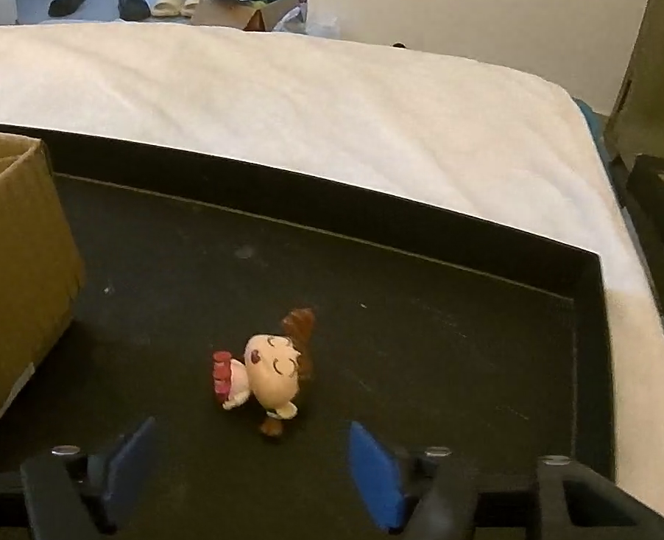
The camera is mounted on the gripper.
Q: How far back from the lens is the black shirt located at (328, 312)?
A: no black shirt in this image
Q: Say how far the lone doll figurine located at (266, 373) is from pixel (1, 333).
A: about 10.1 cm
